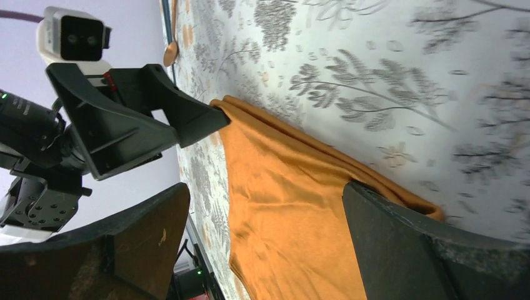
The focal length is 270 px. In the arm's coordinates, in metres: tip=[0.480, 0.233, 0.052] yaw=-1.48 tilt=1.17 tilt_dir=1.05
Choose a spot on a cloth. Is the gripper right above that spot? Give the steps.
Cloth: at (293, 262)
Spot straight below the gripper: (323, 173)
Gap right in the image ≈ -0.034 m
Gap up in the image ≈ -0.093 m
Image right, in the arm's axes = (cos(yaw), sin(yaw)) = (cos(-1.48), sin(-1.48)) = (0.091, -0.996)
Image up, in the arm's axes = (-sin(yaw), cos(yaw)) = (0.996, 0.091)
Move = gap right · image right + gap up · image up = -0.034 · (0.091, -0.996) + (-0.093) · (0.996, 0.091) = (-0.096, 0.025) m
Target = tip + move = (0.480, 0.233) + (-0.096, 0.025) = (0.384, 0.258) m
Distance to move = √((-0.096)² + 0.025²) = 0.099 m
Lined up (within 0.02 m)? 0.099 ≥ 0.02, so no
